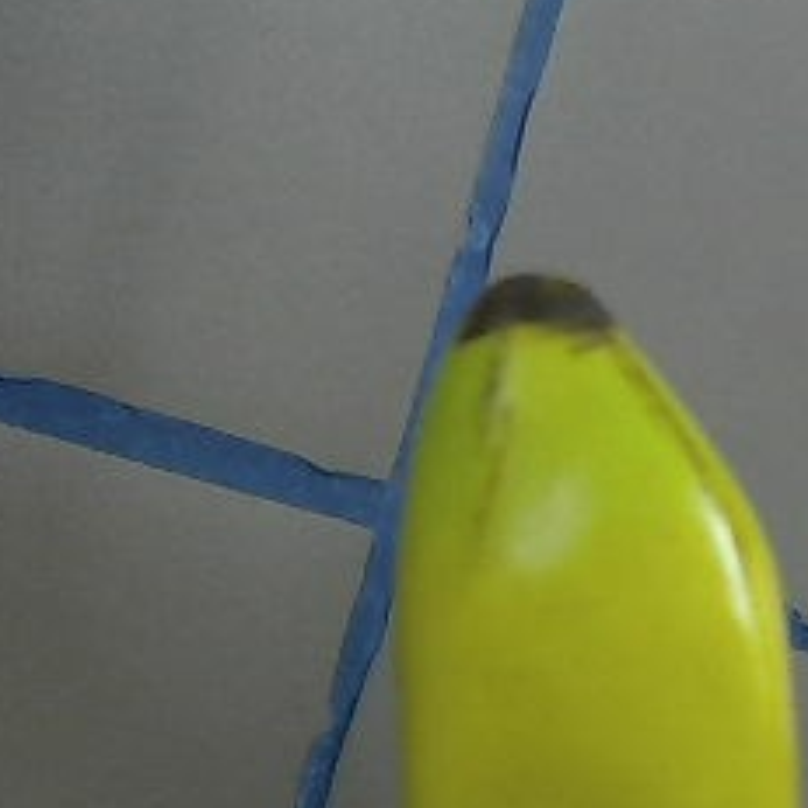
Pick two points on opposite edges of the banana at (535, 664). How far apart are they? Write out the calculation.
True size ≈ 3.0 cm
Endpoints: (400, 673), (784, 650)
Apparent size = sqrt((784 - 400)^2 + (673 - 650)^2) = 385 px
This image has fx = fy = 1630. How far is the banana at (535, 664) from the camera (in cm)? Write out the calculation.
Distance from the camera = focal length * true size / apparent size = 1630 * 3.0 / 385 = 12.7 cm
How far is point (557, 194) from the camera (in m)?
0.367
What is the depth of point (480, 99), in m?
0.354
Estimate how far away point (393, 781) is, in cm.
34.4
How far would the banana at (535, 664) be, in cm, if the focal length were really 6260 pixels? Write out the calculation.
Distance from the camera = focal length * true size / apparent size = 6260 * 3.0 / 385 = 48.8 cm
